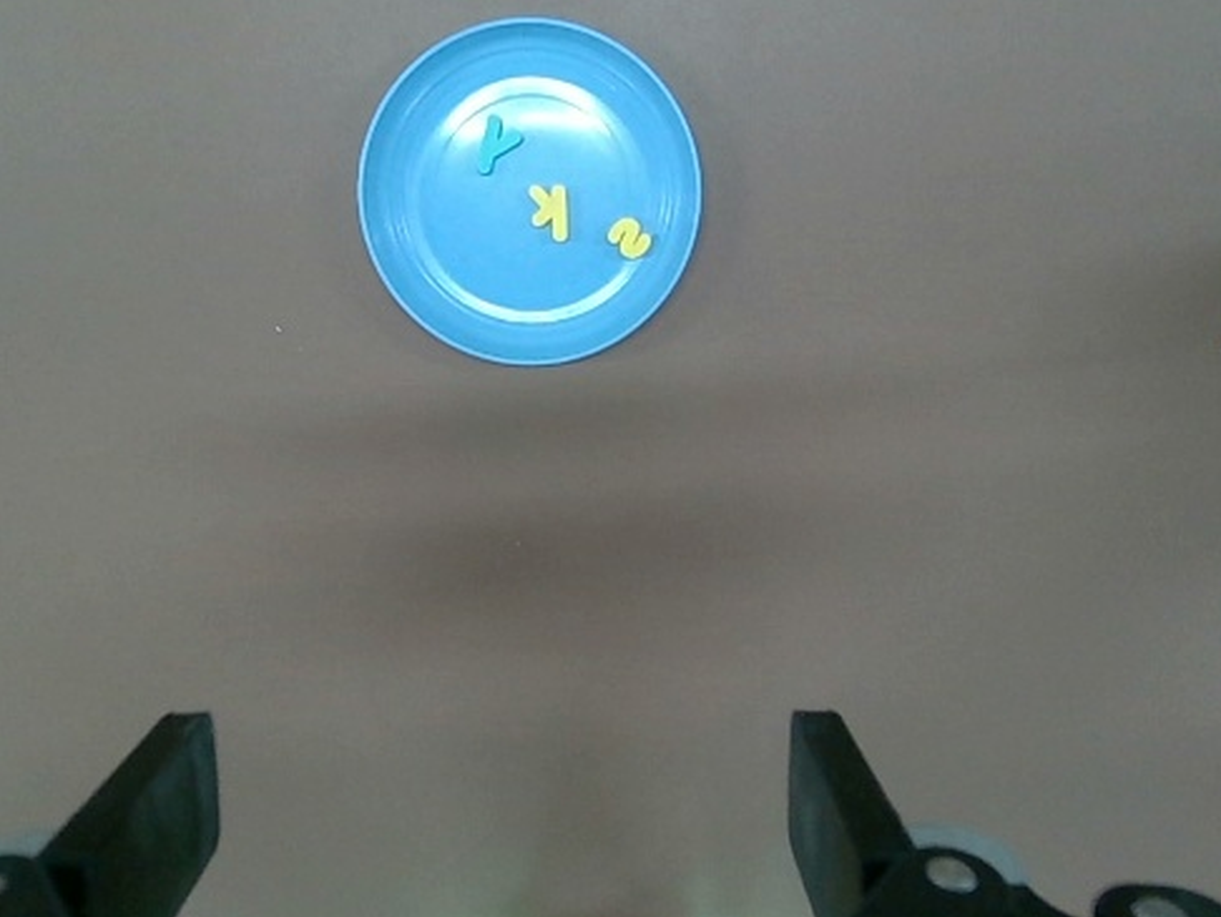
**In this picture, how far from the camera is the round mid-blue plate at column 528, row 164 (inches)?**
The depth is 22.6 inches.

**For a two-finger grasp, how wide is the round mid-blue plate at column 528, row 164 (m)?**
My estimate is 0.198 metres.

